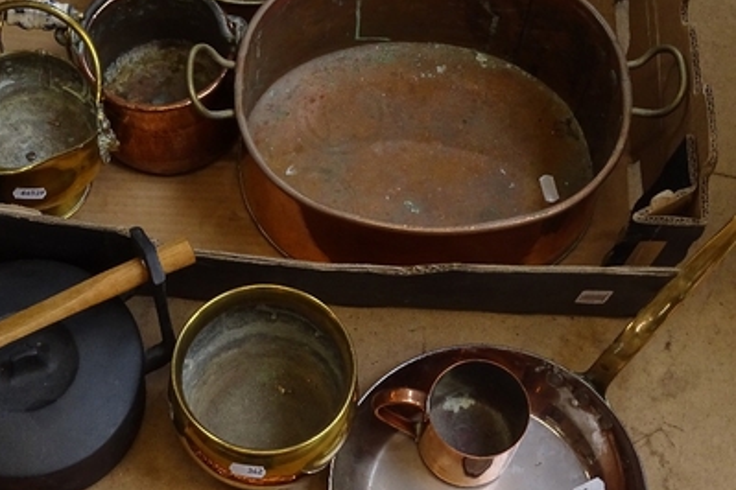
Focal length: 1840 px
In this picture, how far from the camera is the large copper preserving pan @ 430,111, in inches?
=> 64.2in.
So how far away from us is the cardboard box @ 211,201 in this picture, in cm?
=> 158.7cm.
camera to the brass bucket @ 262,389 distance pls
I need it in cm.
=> 149.3cm.
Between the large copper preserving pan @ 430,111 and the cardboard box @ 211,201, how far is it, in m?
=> 0.214m.
